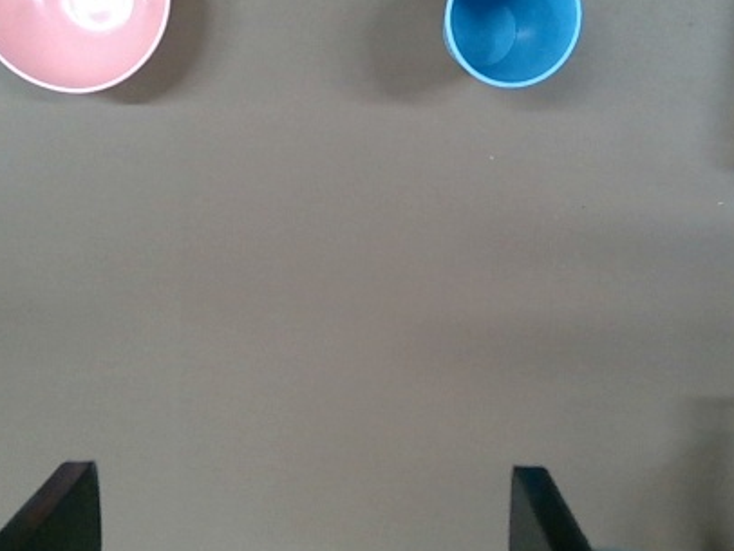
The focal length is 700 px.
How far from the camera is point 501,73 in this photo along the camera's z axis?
1.594ft

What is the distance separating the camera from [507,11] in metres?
0.506

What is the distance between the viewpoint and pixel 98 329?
1.866ft

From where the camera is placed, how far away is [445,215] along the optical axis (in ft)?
1.822

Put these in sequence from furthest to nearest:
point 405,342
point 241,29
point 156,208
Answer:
1. point 405,342
2. point 156,208
3. point 241,29

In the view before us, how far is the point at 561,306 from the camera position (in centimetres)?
57.9

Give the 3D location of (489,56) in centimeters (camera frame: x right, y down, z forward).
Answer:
(9.2, -16.5, 51.9)

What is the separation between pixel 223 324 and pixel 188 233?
79mm

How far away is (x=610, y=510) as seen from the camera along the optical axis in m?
0.632

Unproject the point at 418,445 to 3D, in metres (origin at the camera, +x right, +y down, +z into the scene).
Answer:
(0.044, 0.144, 0.608)

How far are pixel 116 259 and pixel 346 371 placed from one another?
206 millimetres

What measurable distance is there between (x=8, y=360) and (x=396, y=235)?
13.15 inches

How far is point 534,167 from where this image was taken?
1.797ft

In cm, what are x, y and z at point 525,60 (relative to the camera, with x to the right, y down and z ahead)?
(11.0, -15.0, 47.7)

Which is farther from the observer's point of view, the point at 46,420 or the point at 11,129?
the point at 46,420

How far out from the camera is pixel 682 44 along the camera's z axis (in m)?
0.526

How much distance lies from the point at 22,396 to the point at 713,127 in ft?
1.969

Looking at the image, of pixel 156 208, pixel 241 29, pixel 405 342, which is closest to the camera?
pixel 241 29

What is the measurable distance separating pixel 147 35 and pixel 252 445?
341 mm

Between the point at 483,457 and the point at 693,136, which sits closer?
the point at 693,136

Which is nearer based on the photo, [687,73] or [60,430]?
[687,73]

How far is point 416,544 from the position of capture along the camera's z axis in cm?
63.5

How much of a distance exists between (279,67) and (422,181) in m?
0.140
